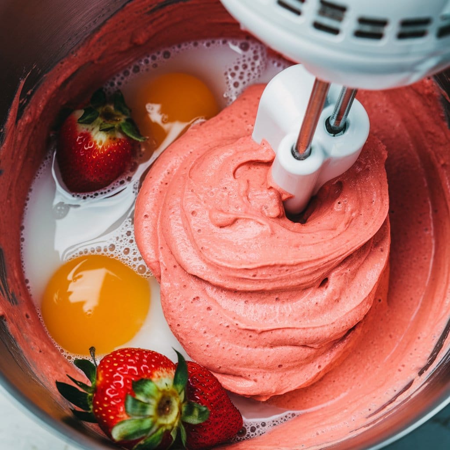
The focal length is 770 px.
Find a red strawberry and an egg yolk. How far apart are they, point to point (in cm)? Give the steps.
Red strawberry: at (96, 143), depth ≈ 29.6 cm
Egg yolk: at (95, 304), depth ≈ 29.0 cm
Difference across the image ≈ 6.1 cm
Depth difference = 29.6 − 29.0 = 0.6 cm
Total distance = √(difference across the image² + depth difference²) = √(6.1² + 0.6²) = 6.1 cm
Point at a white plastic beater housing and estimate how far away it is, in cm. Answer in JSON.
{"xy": [285, 133], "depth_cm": 25.9}
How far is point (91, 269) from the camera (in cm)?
29.6
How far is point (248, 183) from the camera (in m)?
0.28
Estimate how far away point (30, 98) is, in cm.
29.5
